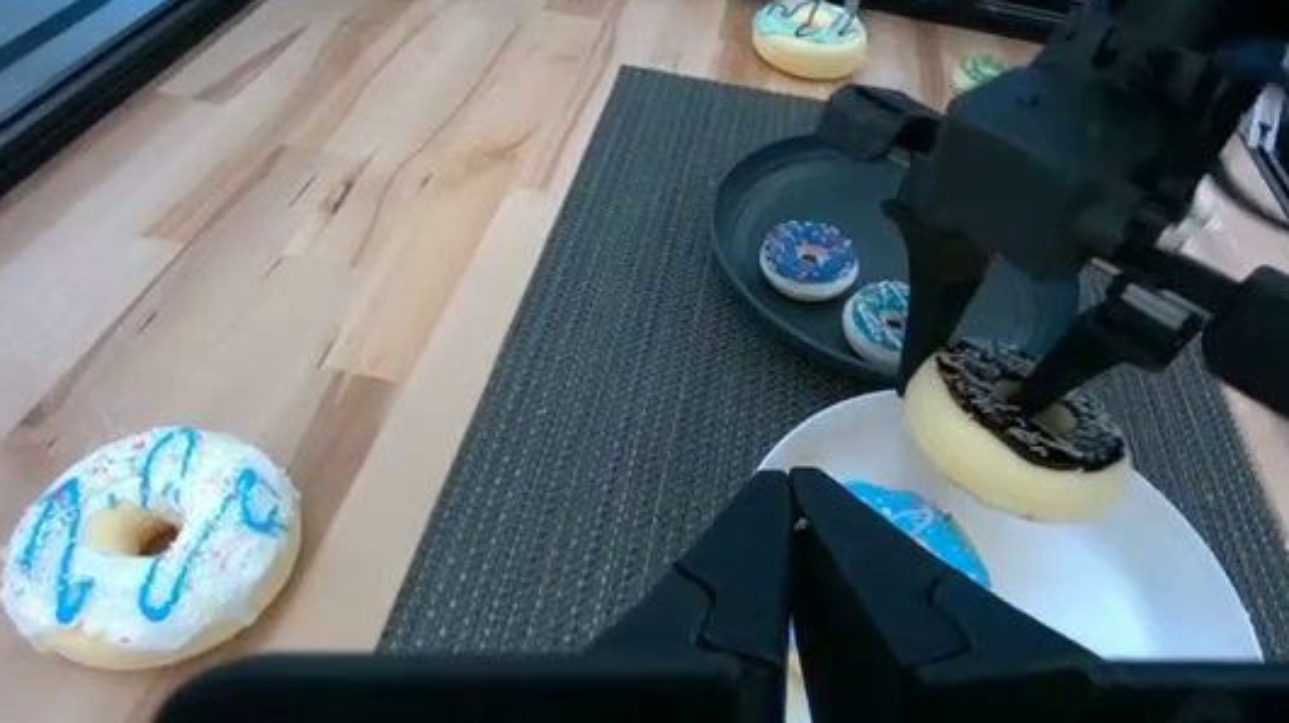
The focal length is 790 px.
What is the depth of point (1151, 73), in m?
0.21
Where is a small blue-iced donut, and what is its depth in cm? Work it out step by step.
Position in the image: (809, 265)
Endpoints: (761, 260), (858, 260)
Apparent span = 858 - 761 = 97 px
Actual span: about 5.0 cm
Depth = focal length * actual span / apparent span = 790 * 5.0 / 97 = 40.7 cm
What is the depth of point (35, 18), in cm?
200.2
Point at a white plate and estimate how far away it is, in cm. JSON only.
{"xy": [1117, 578], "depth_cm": 31.2}
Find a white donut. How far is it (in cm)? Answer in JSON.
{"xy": [120, 607], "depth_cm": 23.3}
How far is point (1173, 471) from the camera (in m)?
0.36
